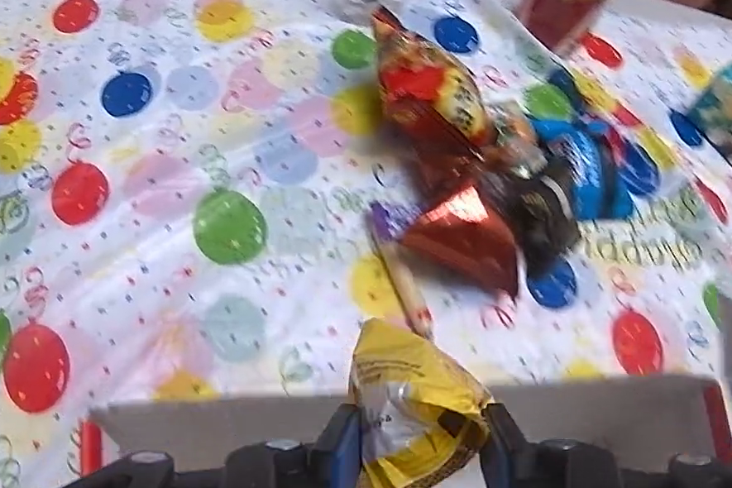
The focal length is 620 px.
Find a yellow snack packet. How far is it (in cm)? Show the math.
Position in the image: (421, 406)
Endpoints: (363, 421), (482, 416)
Apparent size = √((482 - 363)² + (421 - 416)²) = 119 px
Real size ≈ 2.8 cm
Distance from the camera = focal length × real size / apparent size = 620 × 2.8 / 119 = 14.6 cm
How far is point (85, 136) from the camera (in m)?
0.363
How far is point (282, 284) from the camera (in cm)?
35.6
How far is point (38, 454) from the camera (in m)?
0.267
